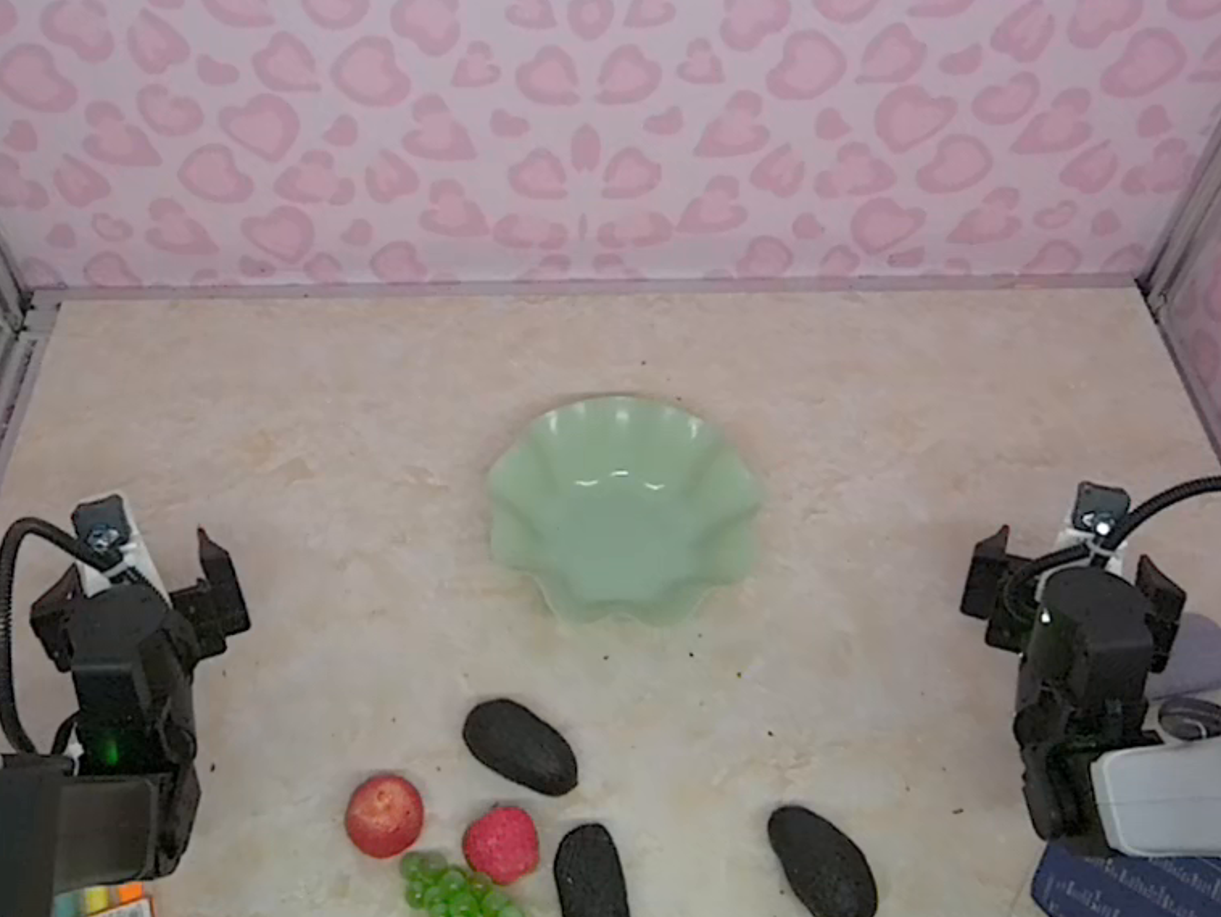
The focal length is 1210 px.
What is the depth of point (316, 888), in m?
0.858
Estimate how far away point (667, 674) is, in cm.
96.2
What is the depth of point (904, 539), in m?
1.047
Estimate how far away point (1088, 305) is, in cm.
122.9
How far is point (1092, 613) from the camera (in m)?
0.724
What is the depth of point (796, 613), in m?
1.003
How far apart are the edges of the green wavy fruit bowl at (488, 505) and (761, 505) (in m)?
0.229
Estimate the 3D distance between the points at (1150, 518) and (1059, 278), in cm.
55.0
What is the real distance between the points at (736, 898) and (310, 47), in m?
0.769
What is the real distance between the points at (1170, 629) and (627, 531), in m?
0.415
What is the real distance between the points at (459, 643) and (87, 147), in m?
0.583
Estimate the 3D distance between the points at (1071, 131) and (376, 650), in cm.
79.4
